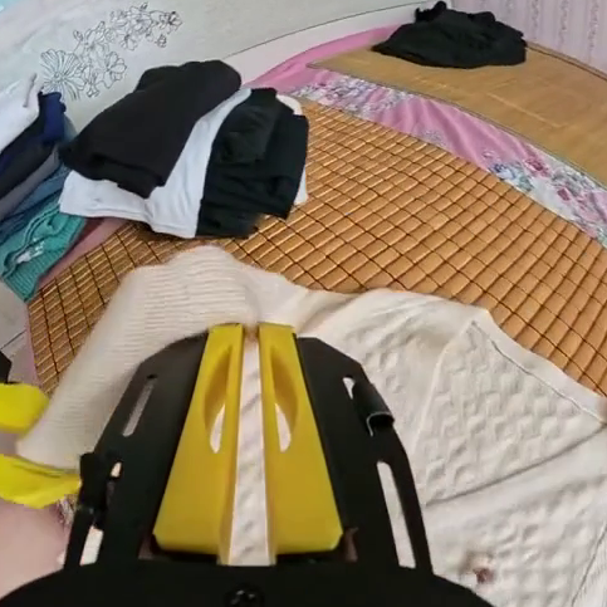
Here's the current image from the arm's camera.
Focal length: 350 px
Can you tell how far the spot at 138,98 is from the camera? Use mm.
479 millimeters
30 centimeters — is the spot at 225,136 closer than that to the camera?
no
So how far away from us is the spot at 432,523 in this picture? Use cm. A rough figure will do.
29 centimeters
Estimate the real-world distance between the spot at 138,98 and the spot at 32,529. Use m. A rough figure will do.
0.66 meters
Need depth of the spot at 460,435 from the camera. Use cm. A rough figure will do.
34 centimeters
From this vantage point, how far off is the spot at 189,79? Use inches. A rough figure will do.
20 inches
